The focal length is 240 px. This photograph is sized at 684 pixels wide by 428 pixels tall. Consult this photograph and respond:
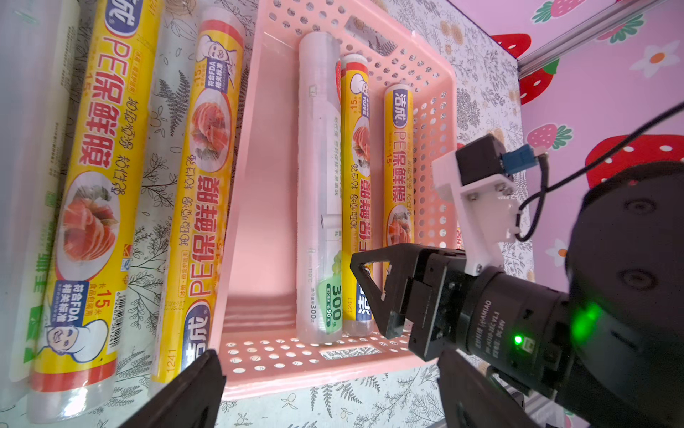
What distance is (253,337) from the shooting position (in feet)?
0.736

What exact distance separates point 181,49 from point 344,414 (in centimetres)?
40.5

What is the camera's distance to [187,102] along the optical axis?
0.230 meters

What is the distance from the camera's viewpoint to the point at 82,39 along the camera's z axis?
0.195 meters

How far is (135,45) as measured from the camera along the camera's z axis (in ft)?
0.595

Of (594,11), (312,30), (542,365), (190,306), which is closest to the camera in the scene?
(542,365)

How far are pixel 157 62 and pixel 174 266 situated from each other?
177mm

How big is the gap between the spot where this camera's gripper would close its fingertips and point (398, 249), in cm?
10.7

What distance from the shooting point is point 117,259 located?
0.552 feet

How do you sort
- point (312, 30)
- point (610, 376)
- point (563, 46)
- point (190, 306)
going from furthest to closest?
point (563, 46)
point (312, 30)
point (190, 306)
point (610, 376)

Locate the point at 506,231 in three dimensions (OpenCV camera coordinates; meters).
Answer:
(0.122, 0.007, 0.169)

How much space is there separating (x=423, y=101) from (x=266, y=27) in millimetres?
219

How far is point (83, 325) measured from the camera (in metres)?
0.153

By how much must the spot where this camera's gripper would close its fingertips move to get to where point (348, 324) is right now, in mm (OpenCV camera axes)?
(14, 52, 157)

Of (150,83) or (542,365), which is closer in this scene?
(542,365)

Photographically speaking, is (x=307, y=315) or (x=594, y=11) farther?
(x=594, y=11)

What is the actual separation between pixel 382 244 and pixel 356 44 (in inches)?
9.12

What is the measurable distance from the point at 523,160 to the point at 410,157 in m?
0.158

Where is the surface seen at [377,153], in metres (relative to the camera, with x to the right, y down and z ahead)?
(0.060, -0.089, 0.336)

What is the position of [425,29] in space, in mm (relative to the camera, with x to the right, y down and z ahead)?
(162, -319, 425)

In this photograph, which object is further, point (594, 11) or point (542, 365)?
point (594, 11)

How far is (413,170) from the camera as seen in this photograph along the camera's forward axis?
322mm

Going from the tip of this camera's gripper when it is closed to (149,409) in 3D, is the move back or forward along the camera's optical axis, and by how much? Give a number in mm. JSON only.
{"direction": "back", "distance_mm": 32}

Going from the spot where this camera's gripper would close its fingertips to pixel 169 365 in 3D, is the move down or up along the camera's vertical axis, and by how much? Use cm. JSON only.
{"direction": "down", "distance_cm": 4.9}

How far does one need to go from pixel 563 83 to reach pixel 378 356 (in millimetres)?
765

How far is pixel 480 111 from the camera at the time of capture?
49.1 cm

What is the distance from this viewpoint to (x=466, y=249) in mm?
168
